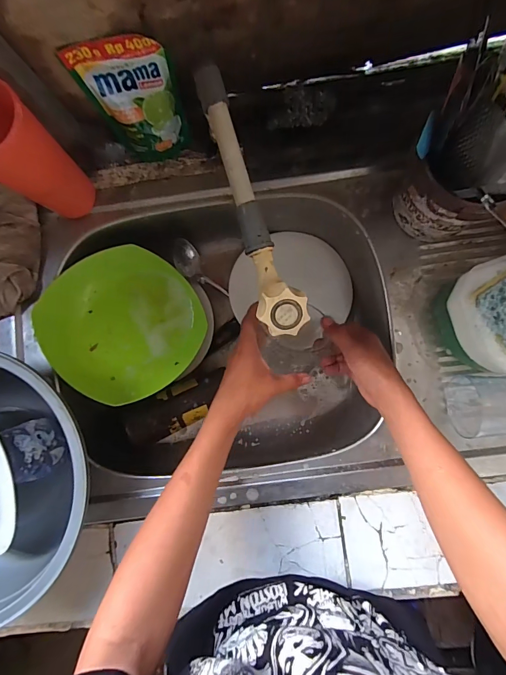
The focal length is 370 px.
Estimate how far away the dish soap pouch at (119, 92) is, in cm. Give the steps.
Endpoints: (92, 39), (179, 153)
Actual span ≈ 17.7 cm
Span in pixels = √((179 - 92)² + (153 - 39)²) = 143 px
Distance from the camera = focal length · actual span / span in pixels = 370 · 17.7 / 143 = 45.8 cm
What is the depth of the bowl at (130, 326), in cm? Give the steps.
Endpoints: (53, 369), (187, 280)
Actual span ≈ 23.4 cm
Span in pixels = √((187 - 53)² + (369 - 280)²) = 161 px
Distance from the camera = focal length · actual span / span in pixels = 370 · 23.4 / 161 = 53.8 cm
